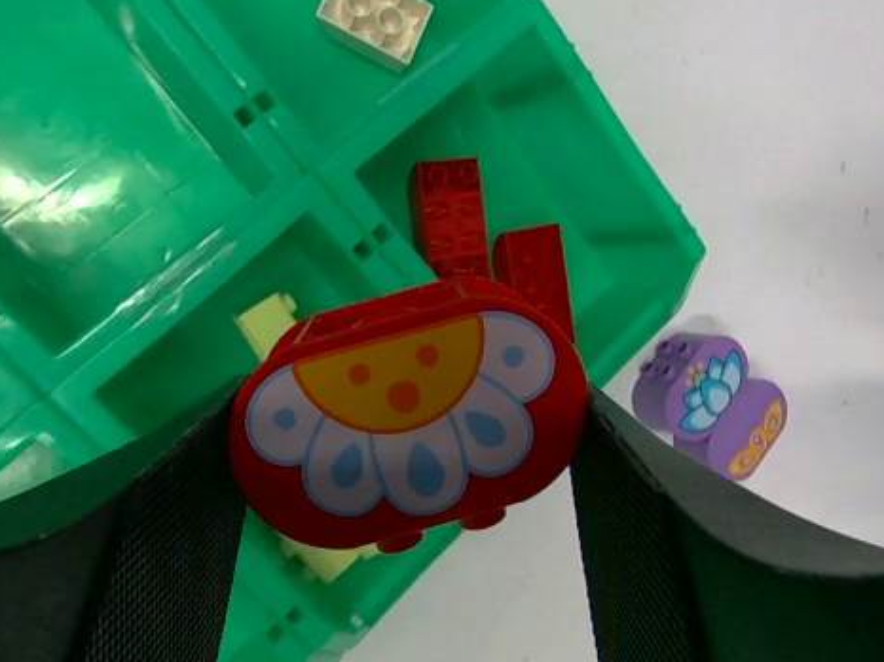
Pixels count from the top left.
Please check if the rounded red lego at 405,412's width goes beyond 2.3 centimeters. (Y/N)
Y

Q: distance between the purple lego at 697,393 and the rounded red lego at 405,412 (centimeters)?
The distance is about 31.1 centimeters.

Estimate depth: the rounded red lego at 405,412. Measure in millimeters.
The camera is 126 millimeters from the rounded red lego at 405,412.

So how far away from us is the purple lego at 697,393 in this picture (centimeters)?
The camera is 40.0 centimeters from the purple lego at 697,393.

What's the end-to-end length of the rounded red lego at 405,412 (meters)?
About 0.062 meters, I think.

